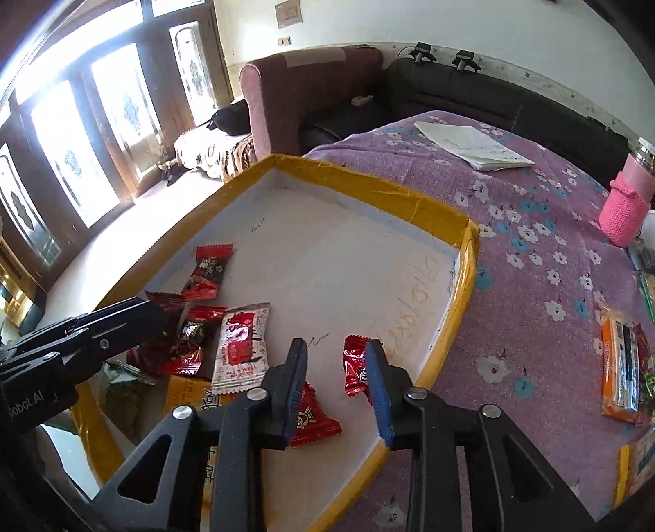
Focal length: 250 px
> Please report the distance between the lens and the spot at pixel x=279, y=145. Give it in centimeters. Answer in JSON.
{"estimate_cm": 115.3}
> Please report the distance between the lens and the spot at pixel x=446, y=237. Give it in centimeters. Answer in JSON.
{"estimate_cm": 19.4}
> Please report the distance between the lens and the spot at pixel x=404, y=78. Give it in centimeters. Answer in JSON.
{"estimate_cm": 104.9}
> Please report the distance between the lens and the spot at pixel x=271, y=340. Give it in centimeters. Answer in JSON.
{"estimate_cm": 16.6}
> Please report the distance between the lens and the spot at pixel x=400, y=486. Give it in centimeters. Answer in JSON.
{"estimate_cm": 10.7}
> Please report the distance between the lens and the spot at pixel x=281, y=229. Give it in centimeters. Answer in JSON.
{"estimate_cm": 22.8}
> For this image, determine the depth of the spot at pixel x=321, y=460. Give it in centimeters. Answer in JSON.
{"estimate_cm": 11.8}
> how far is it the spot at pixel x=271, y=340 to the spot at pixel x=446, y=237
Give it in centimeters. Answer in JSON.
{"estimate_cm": 16.0}
